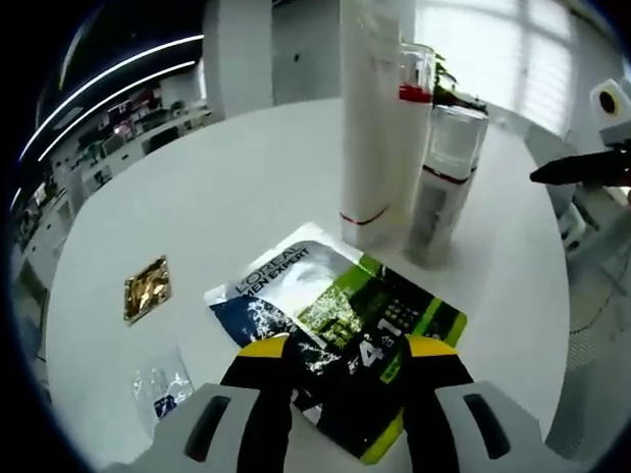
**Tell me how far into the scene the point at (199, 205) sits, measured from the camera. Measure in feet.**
About 0.9 feet from the camera.

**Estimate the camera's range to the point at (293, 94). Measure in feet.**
Close to 8.8 feet.

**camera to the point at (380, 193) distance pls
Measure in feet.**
0.5 feet, roughly.

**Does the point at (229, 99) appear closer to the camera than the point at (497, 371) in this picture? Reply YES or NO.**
NO

